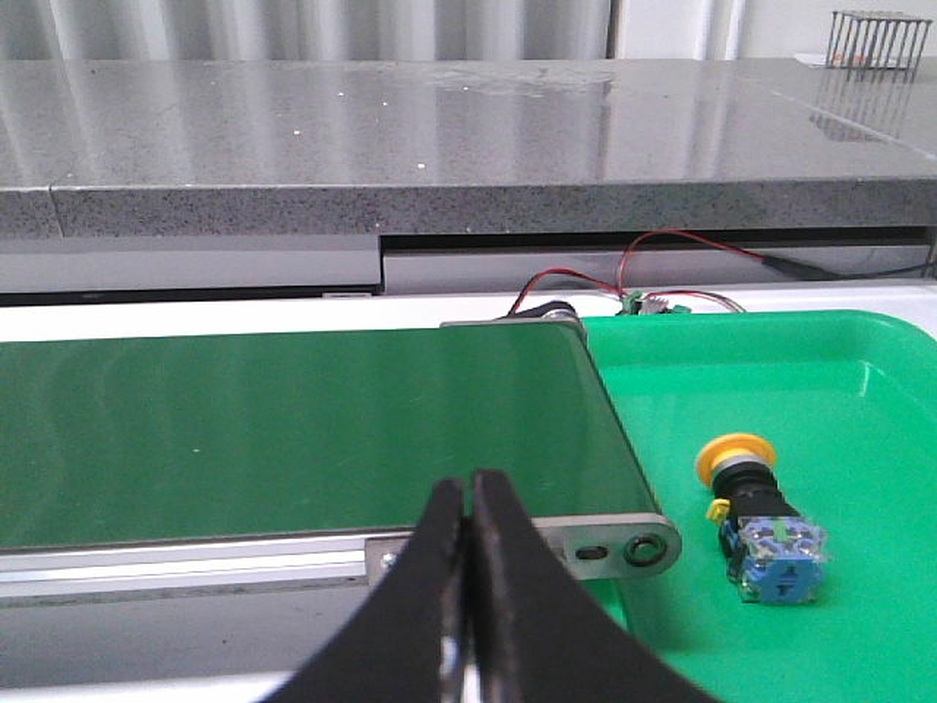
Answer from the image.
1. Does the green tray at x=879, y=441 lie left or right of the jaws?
right
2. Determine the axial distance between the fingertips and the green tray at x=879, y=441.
24.6 centimetres
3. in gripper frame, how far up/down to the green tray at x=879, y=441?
12.1 centimetres down
